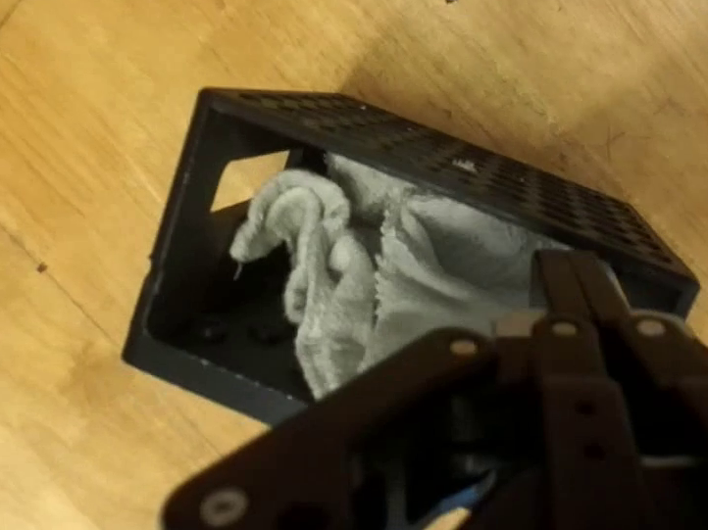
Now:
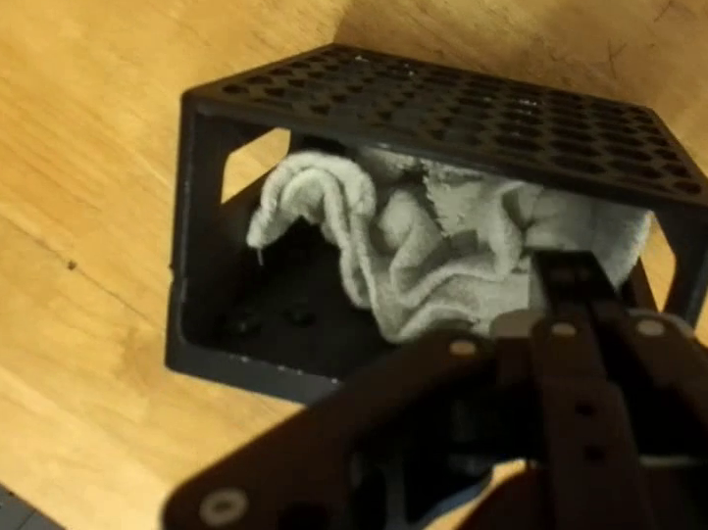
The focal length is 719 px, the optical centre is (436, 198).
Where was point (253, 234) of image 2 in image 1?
[237, 245]
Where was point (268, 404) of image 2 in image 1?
[213, 438]
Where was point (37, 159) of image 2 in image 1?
[33, 154]
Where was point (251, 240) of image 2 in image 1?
[234, 251]
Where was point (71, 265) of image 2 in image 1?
[41, 268]
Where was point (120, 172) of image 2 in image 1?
[113, 180]
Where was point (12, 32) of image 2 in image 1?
[39, 29]
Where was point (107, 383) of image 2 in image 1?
[48, 397]
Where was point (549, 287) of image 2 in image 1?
on the gripper
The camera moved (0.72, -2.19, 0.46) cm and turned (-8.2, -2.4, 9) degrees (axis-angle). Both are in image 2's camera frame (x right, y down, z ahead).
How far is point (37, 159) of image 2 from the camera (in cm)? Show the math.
In image 1: (33, 154)
Lens distortion: small
Without the rotation = (33, 154) rotated by (8.2, 2.4, -9) degrees = (57, 113)
Shift in y = 113 - 159 = -46 px
Pixels from centre = 113 - 198 = -85 px
Depth = (focal length * move down - pixels from centre * move ahead) / shift = (719 * (-2.19) - (-85) * 0.46) / (-46) = (-1574.61 - (-39.1)) / (-46) = -1535.51 / (-46) = 33.4 cm
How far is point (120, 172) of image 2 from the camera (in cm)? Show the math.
In image 1: (113, 180)
Lens distortion: small
Without the rotation = (113, 180) rotated by (8.2, 2.4, -9) degrees = (139, 126)
Shift in y = 126 - 172 = -46 px
Pixels from centre = 126 - 198 = -72 px
Depth = (focal length * move down - pixels from centre * move ahead) / shift = (719 * (-2.19) - (-72) * 0.46) / (-46) = (-1574.61 - (-33.12)) / (-46) = -1541.49 / (-46) = 33.5 cm
